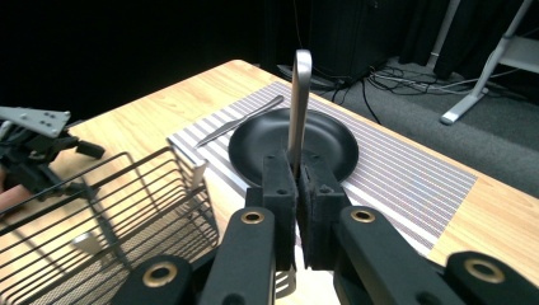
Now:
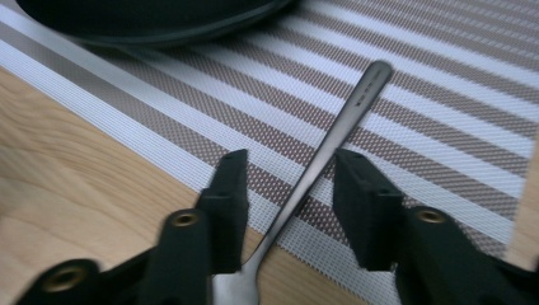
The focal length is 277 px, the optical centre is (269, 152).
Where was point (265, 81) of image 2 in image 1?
hidden
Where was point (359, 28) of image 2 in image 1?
[362, 199]
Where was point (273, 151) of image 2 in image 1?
hidden
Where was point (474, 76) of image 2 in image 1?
[406, 231]
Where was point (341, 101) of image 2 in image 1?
hidden
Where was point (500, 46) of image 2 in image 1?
[421, 220]
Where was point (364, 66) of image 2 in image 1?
hidden
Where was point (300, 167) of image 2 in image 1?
hidden
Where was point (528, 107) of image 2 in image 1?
[424, 248]
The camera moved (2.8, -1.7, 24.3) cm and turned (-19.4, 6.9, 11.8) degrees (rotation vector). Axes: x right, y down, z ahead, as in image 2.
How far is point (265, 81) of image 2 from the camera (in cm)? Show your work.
Match in image 1: hidden, so can't triangulate
Depth by eye ≈ 15.7 cm
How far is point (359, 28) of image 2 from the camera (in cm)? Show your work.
Match in image 1: (362, 199)
Lens distortion: small
Without the rotation = (362, 199) rotated by (19.4, -6.9, -11.8) degrees = (325, 89)
Disparity in y = 89 − 28 = 61 px
Pixels from centre = 89 − 152 = -63 px
Depth = (focal length × move down − pixels from centre × move ahead) / disparity = (277 × (-1.7) − (-63) × 24.3) / 61 = (-470.9 − (-1530.9)) / 61 = 1060 / 61 = 17.4 cm
